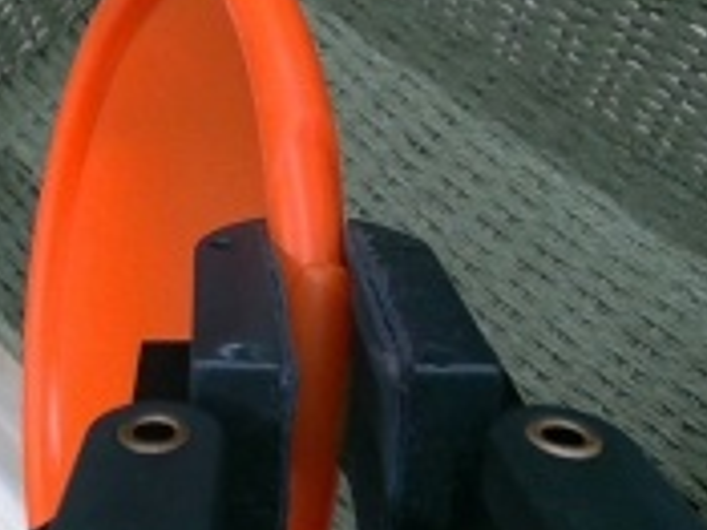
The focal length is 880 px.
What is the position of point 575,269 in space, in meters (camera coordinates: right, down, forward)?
(0.093, 0.001, 0.398)

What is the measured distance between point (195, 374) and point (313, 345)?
1.9 cm

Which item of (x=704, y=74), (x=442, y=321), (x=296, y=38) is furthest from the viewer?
(x=704, y=74)

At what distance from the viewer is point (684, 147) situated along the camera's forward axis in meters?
0.40

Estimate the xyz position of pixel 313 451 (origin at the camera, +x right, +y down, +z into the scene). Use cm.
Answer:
(-0.5, 1.9, 9.2)

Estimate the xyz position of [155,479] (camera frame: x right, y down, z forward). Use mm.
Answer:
(-15, 16, 65)

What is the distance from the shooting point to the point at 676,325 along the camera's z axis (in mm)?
388

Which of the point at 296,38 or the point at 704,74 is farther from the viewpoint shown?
the point at 704,74

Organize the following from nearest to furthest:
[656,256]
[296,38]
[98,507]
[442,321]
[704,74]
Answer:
1. [98,507]
2. [442,321]
3. [296,38]
4. [704,74]
5. [656,256]

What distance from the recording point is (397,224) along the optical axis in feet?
1.33

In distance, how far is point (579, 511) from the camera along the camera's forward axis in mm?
65

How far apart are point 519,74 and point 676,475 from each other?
0.621 ft

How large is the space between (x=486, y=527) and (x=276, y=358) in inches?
0.87

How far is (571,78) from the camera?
1.345ft

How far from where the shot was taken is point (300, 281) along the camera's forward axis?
93mm

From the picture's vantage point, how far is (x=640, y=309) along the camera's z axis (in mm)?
390

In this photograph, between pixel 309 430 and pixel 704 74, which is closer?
pixel 309 430

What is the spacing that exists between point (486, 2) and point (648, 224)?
0.399ft

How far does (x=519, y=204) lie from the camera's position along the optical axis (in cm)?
41.0

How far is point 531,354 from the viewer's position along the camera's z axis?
38.3cm

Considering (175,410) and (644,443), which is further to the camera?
(644,443)

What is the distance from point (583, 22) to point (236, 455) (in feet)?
1.12

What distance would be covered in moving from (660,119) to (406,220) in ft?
0.38
